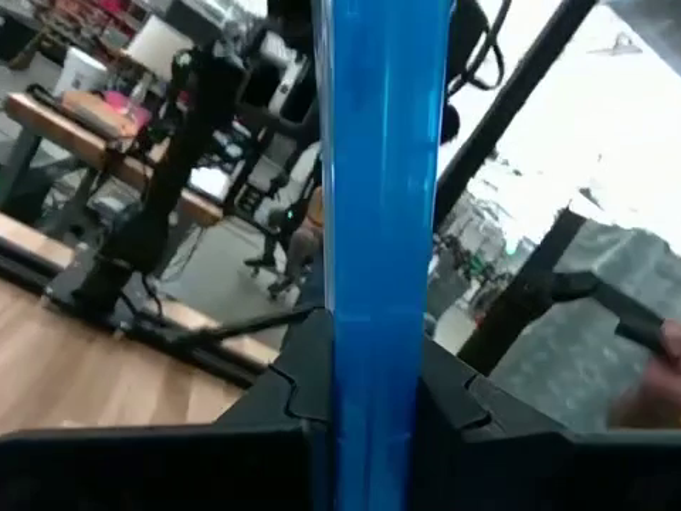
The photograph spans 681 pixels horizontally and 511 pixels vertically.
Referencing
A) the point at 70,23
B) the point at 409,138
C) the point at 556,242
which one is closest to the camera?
the point at 409,138

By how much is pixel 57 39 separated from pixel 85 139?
433.4 centimetres

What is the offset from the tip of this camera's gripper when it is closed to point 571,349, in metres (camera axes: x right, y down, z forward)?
(1.176, 0.465, 2.265)

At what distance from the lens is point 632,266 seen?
7.541 ft

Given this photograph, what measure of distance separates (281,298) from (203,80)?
3551mm

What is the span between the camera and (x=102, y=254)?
63.7cm

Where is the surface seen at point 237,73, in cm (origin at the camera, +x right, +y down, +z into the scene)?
(-13.1, -23.2, 58.2)

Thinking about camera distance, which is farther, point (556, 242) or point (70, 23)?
point (70, 23)

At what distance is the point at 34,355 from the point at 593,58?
3.928m

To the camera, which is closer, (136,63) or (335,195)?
(335,195)

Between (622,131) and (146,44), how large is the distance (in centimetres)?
334.8

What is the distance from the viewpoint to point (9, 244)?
2.200 feet

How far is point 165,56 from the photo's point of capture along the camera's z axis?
84.52 inches

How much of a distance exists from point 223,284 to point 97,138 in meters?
2.022

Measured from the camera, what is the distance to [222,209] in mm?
1799

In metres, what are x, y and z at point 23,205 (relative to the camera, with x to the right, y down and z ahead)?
(-1.326, -0.210, 1.869)

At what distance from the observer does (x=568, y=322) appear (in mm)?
2455

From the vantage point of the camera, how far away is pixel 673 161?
3461 mm

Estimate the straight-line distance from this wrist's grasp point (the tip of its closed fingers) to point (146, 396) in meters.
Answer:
0.581

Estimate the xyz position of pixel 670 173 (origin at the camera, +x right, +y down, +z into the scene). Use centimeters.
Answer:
(249.3, -61.6, 351.2)

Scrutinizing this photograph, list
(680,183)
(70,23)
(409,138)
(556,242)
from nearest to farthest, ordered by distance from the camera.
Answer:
(409,138), (556,242), (680,183), (70,23)

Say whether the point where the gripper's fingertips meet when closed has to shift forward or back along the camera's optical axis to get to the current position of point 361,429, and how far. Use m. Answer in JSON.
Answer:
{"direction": "back", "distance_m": 0.035}

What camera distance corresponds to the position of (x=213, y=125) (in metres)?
0.601

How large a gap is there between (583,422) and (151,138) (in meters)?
2.274

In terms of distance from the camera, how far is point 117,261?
0.645 m

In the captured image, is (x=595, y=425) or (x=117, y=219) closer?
(x=117, y=219)

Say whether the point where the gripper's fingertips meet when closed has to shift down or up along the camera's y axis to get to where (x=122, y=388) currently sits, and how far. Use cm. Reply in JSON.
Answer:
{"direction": "down", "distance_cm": 15.2}
